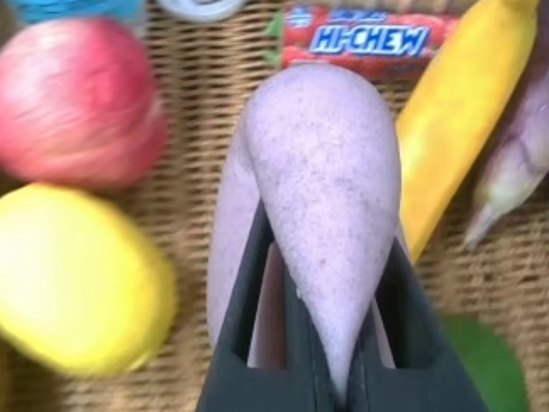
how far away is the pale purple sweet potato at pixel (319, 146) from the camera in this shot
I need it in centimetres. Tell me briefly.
9.2 cm.
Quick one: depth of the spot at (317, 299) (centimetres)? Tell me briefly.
It's 8.3 cm away.
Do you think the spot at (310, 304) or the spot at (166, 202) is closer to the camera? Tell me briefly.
The spot at (310, 304) is nearer the lens.
